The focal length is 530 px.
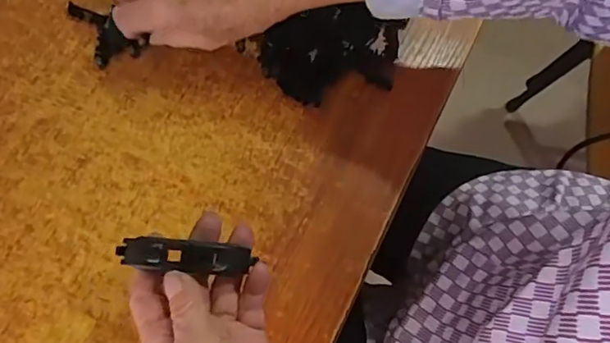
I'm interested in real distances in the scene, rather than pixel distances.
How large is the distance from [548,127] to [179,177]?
876mm

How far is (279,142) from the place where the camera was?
40.9cm

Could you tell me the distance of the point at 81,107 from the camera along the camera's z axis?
1.361 feet

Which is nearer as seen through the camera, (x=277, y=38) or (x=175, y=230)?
(x=175, y=230)

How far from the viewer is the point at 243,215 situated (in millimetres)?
389

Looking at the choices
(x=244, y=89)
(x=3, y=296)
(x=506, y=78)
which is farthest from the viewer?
(x=506, y=78)

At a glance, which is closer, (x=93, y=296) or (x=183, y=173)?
(x=93, y=296)

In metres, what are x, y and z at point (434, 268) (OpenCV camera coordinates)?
(0.116, 0.087, 0.474)

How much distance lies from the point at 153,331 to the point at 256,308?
6.4cm

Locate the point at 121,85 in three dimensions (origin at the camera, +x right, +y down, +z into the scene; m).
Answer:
(-0.147, -0.069, 0.424)

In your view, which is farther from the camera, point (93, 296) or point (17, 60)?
point (17, 60)

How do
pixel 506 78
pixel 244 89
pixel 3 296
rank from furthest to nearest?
pixel 506 78, pixel 244 89, pixel 3 296

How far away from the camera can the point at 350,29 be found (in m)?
0.45

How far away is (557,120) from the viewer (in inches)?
40.84

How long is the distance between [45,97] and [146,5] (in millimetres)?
120

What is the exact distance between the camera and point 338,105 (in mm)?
423

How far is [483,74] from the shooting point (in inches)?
41.60

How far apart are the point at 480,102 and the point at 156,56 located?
81.4 centimetres

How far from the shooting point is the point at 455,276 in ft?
1.36

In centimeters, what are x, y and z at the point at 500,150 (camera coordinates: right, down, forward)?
(40.9, -4.4, 110.4)

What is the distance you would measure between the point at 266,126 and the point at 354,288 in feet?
0.46

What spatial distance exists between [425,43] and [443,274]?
0.19m

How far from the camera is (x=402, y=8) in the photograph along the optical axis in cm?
35.6
